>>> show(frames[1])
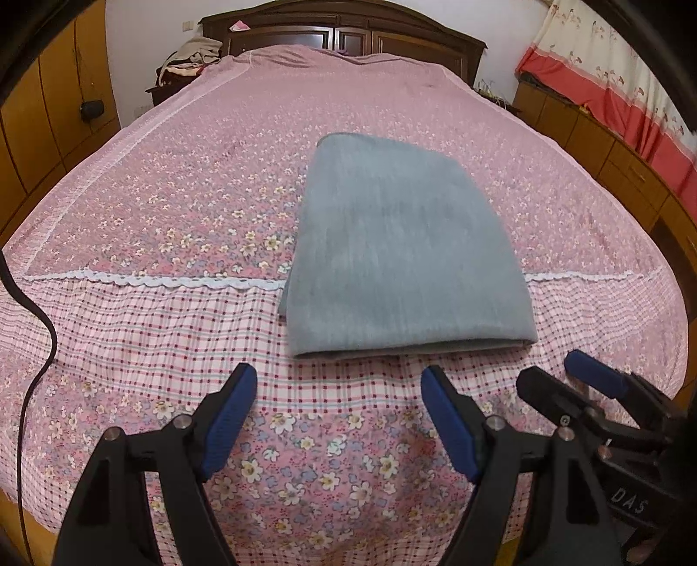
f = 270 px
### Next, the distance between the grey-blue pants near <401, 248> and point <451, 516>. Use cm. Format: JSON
{"value_cm": 17.7}

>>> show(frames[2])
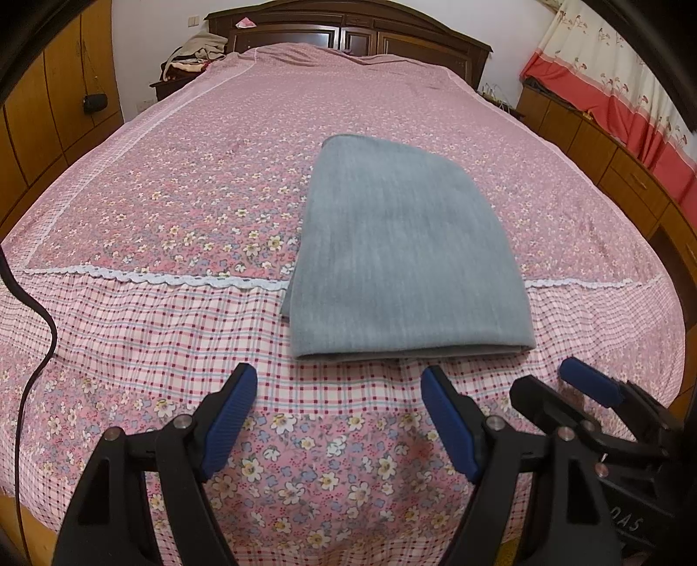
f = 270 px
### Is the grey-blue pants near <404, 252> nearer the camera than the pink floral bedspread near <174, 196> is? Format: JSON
{"value": true}

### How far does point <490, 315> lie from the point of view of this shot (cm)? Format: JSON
{"value_cm": 15.6}

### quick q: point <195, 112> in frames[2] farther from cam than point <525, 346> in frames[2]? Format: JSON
{"value": true}

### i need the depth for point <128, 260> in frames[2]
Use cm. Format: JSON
{"value_cm": 19.1}

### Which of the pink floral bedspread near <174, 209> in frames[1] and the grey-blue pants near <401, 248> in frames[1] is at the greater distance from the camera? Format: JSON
{"value": "pink floral bedspread"}

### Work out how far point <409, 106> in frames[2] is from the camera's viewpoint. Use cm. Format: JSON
{"value_cm": 51.7}

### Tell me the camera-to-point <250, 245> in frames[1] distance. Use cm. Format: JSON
{"value_cm": 21.2}

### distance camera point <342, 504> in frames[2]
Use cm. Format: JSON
{"value_cm": 12.1}

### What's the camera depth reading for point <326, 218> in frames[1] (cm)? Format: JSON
{"value_cm": 17.8}

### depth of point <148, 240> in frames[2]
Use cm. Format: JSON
{"value_cm": 20.4}

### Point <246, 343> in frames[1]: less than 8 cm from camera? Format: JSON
{"value": false}

